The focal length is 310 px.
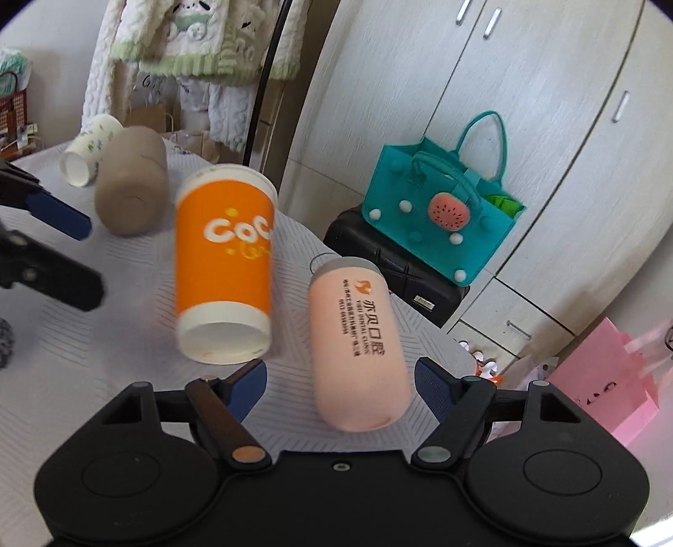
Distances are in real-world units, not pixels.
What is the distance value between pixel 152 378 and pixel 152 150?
0.204 m

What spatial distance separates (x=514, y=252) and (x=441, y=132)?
1.193 feet

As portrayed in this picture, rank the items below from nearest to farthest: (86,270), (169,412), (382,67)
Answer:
1. (169,412)
2. (86,270)
3. (382,67)

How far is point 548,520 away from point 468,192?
58.1 centimetres

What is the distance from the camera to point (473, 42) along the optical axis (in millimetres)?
499

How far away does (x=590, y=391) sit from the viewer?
1.573 feet

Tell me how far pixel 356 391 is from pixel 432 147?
635 millimetres

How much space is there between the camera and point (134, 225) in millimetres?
234

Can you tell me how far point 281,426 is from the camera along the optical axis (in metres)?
0.186

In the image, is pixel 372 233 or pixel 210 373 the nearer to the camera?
pixel 210 373

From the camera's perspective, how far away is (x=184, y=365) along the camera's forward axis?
0.190m

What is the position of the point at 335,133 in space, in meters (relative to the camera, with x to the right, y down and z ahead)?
(-0.011, -0.444, 0.786)

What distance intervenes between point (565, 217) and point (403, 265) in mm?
451

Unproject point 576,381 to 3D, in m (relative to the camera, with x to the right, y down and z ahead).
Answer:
(0.535, 0.198, 0.540)

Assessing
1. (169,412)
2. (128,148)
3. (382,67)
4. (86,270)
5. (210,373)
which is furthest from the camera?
(382,67)

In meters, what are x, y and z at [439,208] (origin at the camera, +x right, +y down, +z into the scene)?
(0.185, -0.157, 0.544)

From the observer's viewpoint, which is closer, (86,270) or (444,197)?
(86,270)

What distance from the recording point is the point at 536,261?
2.353 feet

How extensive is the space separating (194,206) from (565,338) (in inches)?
39.64

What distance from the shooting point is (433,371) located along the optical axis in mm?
111

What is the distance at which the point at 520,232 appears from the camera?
27.63 inches

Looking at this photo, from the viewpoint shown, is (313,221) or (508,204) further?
(313,221)

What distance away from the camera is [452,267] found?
642 millimetres
